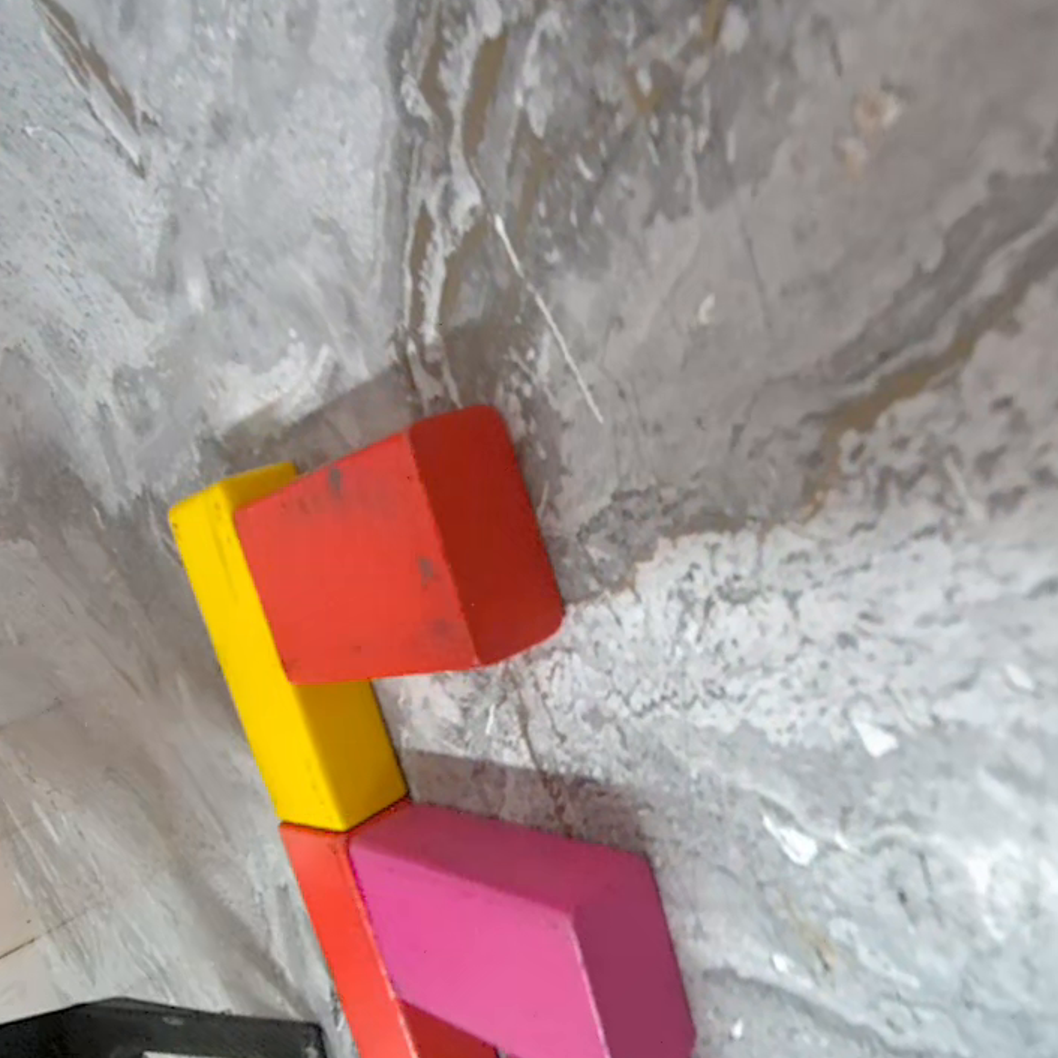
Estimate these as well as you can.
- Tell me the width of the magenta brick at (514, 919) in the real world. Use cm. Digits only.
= 3.3
